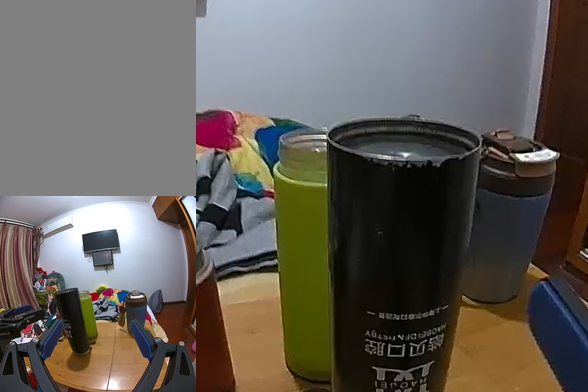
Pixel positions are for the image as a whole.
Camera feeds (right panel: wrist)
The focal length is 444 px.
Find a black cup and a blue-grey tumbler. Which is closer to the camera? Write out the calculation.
Black cup: at (399, 296), depth ≈ 16.8 cm
Blue-grey tumbler: at (507, 224), depth ≈ 36.2 cm
Compare the depths: 16.8 < 36.2
Closer to the camera: black cup
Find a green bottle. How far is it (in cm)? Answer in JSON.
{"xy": [305, 260], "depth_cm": 27.1}
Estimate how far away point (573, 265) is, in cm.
158.5
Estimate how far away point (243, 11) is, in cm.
176.3
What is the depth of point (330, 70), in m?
2.007
